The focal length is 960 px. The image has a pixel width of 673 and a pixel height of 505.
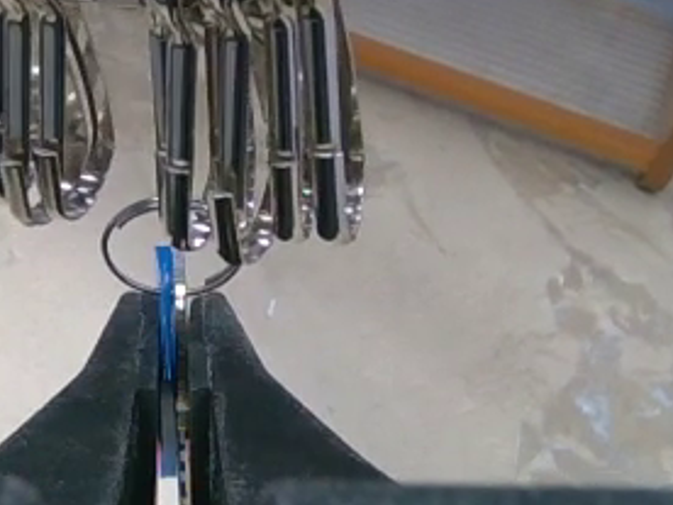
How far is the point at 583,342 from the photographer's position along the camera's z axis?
44.0cm

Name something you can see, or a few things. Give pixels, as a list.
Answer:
- blue tag (167,276)

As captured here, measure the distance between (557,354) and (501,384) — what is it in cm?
3.2

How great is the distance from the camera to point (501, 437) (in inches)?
15.83

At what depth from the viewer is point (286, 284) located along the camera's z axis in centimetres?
43.2

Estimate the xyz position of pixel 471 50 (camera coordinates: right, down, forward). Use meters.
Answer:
(0.075, -0.115, 0.556)

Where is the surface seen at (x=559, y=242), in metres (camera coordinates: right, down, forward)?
(0.104, -0.005, 0.475)

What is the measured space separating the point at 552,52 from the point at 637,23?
0.07 metres

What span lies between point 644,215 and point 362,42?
0.544 feet

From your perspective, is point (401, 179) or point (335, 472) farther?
point (401, 179)

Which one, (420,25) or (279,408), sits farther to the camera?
(420,25)

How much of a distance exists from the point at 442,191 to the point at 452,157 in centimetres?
2.6

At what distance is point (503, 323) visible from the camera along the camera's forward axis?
1.440 ft

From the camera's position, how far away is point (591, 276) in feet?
1.52

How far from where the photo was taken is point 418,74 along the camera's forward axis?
1.653 feet

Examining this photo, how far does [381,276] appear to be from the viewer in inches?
17.50

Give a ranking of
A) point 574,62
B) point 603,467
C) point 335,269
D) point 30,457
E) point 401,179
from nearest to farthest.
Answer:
1. point 30,457
2. point 603,467
3. point 335,269
4. point 401,179
5. point 574,62

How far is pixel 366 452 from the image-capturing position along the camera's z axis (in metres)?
0.39
